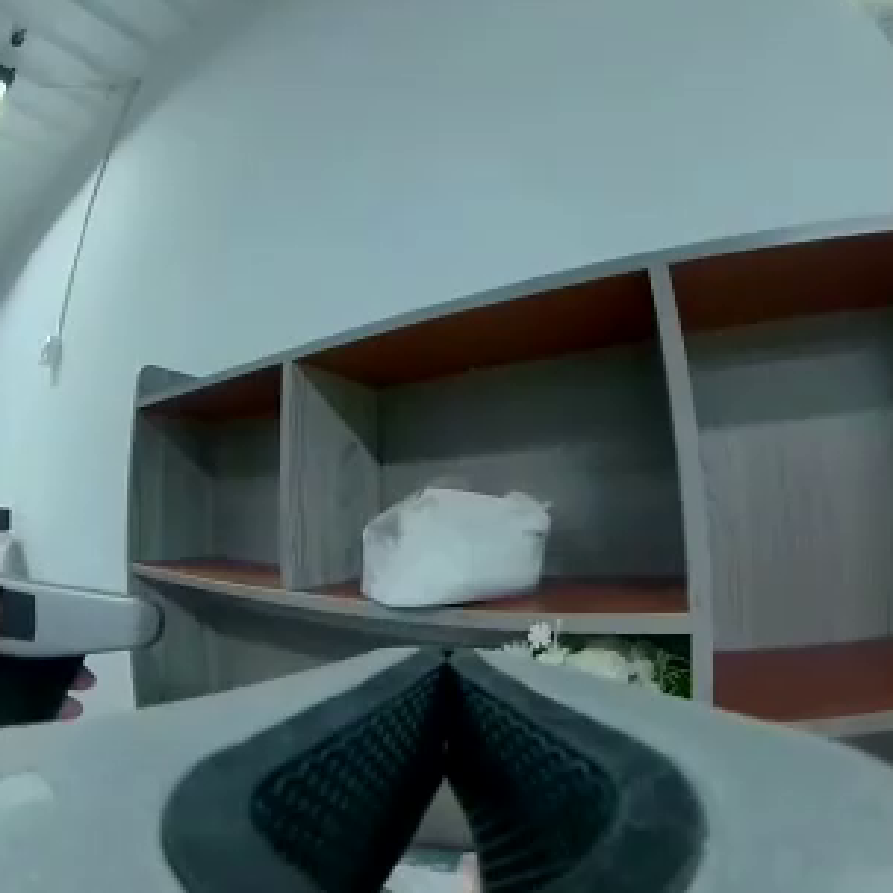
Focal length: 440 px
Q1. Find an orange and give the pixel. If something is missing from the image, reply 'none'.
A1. none

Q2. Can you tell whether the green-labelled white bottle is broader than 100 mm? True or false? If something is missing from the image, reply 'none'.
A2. none

